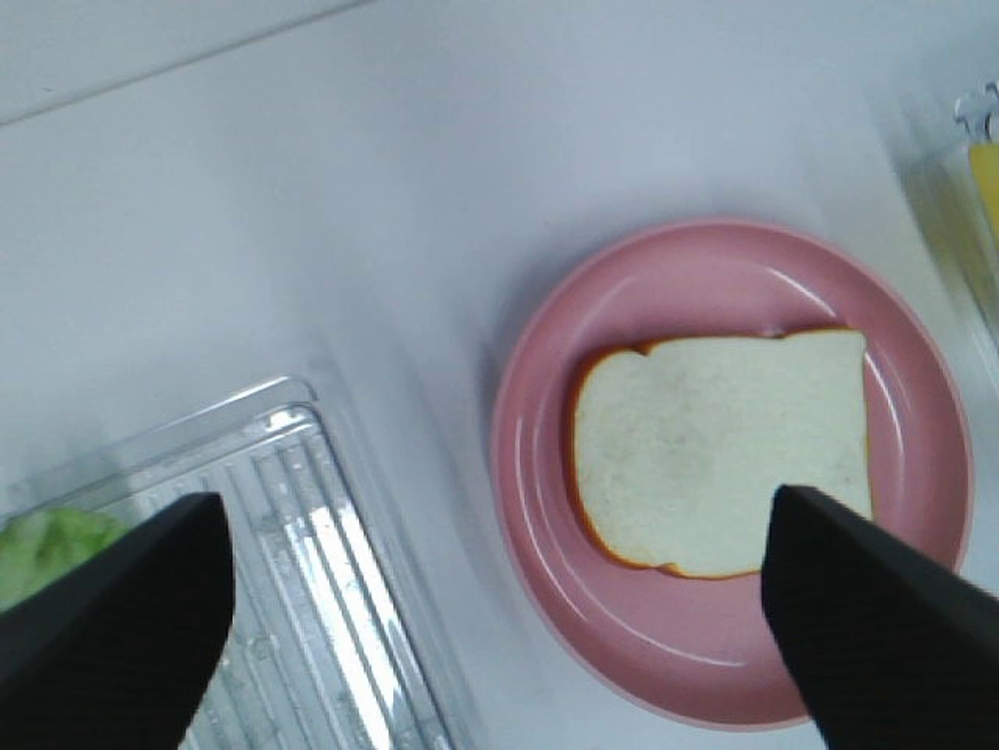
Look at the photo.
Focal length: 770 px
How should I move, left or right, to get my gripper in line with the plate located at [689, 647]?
Right

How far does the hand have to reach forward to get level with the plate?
16.2 centimeters

